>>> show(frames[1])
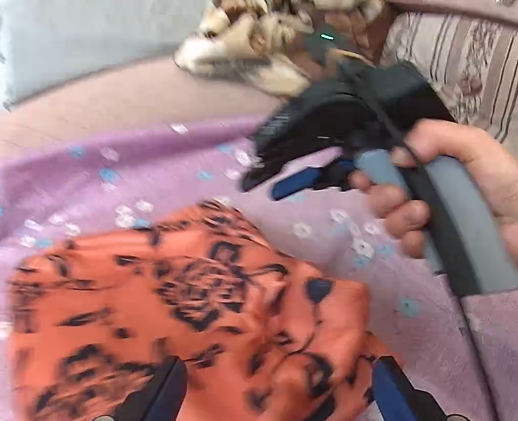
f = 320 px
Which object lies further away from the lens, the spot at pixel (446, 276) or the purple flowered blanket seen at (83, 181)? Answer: the purple flowered blanket seen at (83, 181)
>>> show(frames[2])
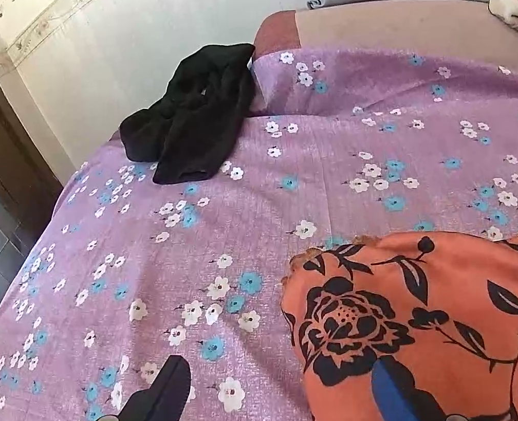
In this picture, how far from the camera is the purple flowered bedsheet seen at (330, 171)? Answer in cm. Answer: 37.9 centimeters
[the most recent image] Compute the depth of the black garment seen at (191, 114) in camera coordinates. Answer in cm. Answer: 51.8 centimeters
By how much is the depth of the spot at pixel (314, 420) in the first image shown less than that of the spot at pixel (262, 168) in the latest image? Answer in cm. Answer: 28.1 centimeters
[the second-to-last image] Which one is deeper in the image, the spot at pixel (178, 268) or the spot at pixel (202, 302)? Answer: the spot at pixel (178, 268)
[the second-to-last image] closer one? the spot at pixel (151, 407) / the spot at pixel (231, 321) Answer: the spot at pixel (151, 407)
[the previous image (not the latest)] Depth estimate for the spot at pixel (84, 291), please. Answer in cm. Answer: 23.0 centimeters
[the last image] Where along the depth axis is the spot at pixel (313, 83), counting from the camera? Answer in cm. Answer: 51.8 centimeters
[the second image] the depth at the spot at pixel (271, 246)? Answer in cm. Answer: 30.4 centimeters
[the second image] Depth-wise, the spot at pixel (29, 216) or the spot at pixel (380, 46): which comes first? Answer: the spot at pixel (380, 46)
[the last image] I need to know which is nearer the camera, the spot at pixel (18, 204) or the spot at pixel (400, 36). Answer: the spot at pixel (400, 36)
